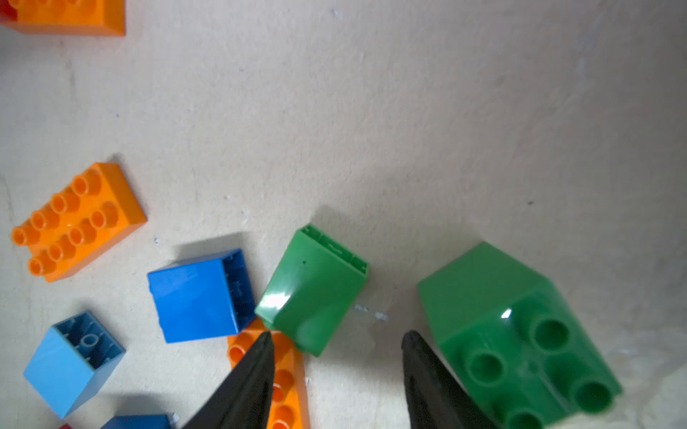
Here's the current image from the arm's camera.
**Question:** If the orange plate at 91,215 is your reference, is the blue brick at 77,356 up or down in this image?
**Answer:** down

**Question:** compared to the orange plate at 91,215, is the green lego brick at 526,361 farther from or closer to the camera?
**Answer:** closer

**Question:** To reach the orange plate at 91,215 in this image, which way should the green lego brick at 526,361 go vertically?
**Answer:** up

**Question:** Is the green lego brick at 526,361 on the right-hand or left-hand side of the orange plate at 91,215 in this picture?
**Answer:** right

